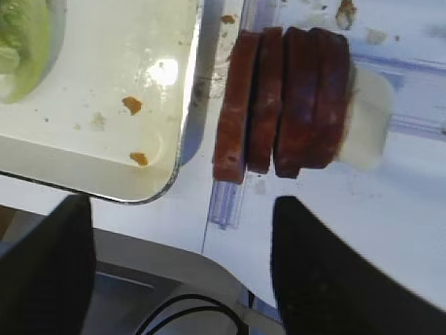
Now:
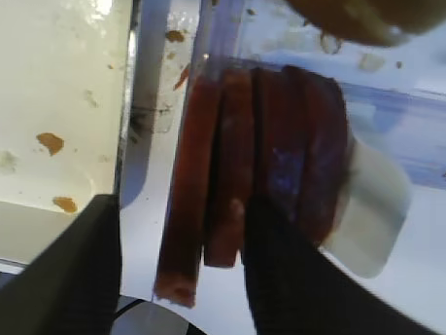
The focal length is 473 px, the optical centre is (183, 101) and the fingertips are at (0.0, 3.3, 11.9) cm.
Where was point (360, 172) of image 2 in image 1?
[360, 91]
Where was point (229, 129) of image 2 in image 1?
[265, 55]
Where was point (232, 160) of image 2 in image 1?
[268, 73]
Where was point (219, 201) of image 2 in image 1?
[258, 97]
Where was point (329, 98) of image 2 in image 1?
[338, 40]
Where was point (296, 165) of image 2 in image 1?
[312, 79]
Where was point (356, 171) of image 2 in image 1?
[357, 90]
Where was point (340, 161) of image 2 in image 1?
[344, 81]
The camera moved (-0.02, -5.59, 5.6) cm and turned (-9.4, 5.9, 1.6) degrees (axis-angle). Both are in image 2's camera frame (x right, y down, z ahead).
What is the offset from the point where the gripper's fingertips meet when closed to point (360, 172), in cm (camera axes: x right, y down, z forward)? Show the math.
In image 1: (360, 91)
Lens distortion: small
Without the rotation = (360, 91) rotated by (9.4, -5.9, -1.6) degrees = (307, 10)
Parallax in y = 10 − 172 = -162 px
Pixels from centre = 10 − 101 = -91 px
Depth = (focal length × move down − pixels from centre × move ahead) ÷ parallax = (473 × (-5.59) − (-91) × 5.6) ÷ (-162) = (-2644.07 − (-509.6)) ÷ (-162) = -2134.47 ÷ (-162) = 13.2 cm
Right of the camera = (x − centre x) × depth ÷ focal length = (360 − 183) × 13.2 ÷ 473 = 4.9 cm
Down from the camera = (y − centre y) × depth ÷ focal length = (172 − 101) × 13.2 ÷ 473 = 2.0 cm
From the fingertips = (right, down, depth) − fingertips = (4.9, 2.0, 13.2) − (0.0, 3.3, 11.9) = (4.9, -1.3, 1.3) cm
Would closing now pinch that exact spot? no
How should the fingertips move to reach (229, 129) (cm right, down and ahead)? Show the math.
In image 1: (265, 55)
Lens distortion: small
Without the rotation = (265, 55) rotated by (9.4, -5.9, -1.6) degrees = (215, -26)
Parallax in y = -26 − 129 = -155 px
Pixels from centre = -26 − 101 = -127 px
Depth = (focal length × move down − pixels from centre × move ahead) ÷ parallax = (473 × (-5.59) − (-127) × 5.6) ÷ (-155) = (-2644.07 − (-711.2)) ÷ (-155) = -1932.87 ÷ (-155) = 12.5 cm
Right of the camera = (x − centre x) × depth ÷ focal length = (229 − 183) × 12.5 ÷ 473 = 1.2 cm
Down from the camera = (y − centre y) × depth ÷ focal length = (129 − 101) × 12.5 ÷ 473 = 0.7 cm
From the fingertips = (right, down, depth) − fingertips = (1.2, 0.7, 12.5) − (0.0, 3.3, 11.9) = (1.2, -2.6, 0.6) cm
Would closing now pinch that exact spot? no
